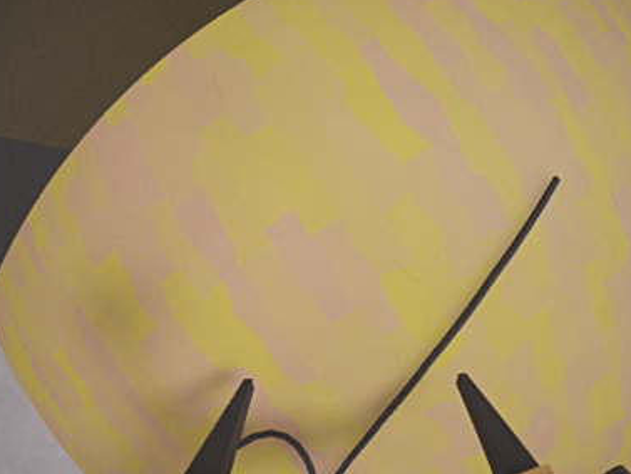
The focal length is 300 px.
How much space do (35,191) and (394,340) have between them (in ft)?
5.82

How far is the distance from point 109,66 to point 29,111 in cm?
15.2

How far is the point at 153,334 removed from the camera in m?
0.15

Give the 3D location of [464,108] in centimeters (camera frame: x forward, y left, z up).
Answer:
(12.8, -7.3, 6.4)

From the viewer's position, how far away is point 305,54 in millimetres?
132

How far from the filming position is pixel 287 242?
0.14 meters

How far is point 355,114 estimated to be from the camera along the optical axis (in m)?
0.13

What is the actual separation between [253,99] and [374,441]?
0.637 feet

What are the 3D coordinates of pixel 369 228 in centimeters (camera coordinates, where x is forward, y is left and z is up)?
(13.6, -2.4, 0.4)

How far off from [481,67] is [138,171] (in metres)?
0.19

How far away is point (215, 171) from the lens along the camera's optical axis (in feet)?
0.46

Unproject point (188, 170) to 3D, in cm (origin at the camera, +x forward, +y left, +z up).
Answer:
(14.1, 6.4, 3.4)

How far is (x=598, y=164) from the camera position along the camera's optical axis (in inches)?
4.75

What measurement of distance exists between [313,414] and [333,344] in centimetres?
4.5

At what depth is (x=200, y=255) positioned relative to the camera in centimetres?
14.4

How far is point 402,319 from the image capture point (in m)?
0.14

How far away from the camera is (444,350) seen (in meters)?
0.14

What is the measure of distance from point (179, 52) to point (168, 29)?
368 mm
